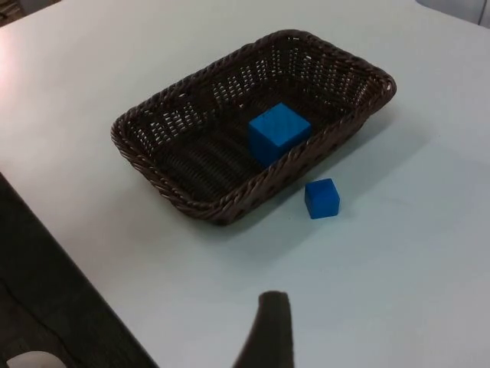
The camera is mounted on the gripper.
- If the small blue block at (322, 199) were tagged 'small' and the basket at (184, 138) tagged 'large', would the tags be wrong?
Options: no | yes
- no
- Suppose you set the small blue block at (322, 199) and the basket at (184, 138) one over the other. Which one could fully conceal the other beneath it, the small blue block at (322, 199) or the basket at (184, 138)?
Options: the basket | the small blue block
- the basket
